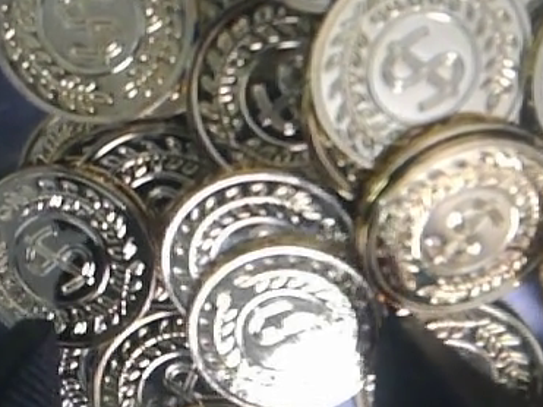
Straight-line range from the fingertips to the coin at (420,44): 2.4 in.
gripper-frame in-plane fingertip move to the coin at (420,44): 1.2 in to the right, 2.1 in up.
